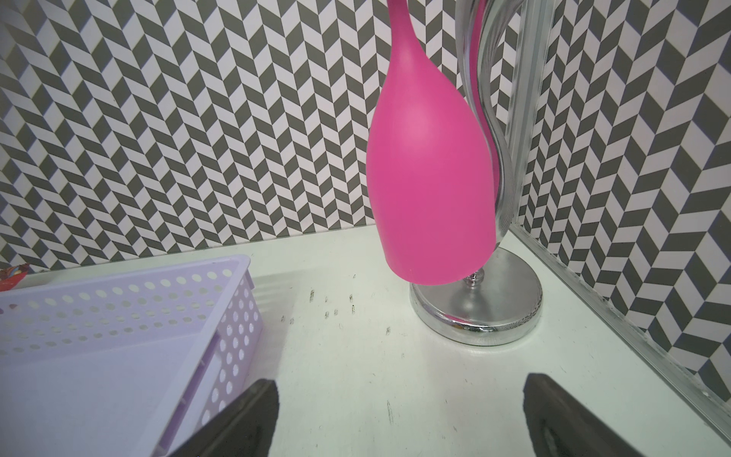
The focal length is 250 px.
1. For the next grasp on the chrome stand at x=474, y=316, shift left or shift right?
A. left B. right
B
2. remaining fingertip advance to the chrome stand?
A. 13.6 cm B. 45.4 cm C. 24.8 cm D. 7.4 cm
A
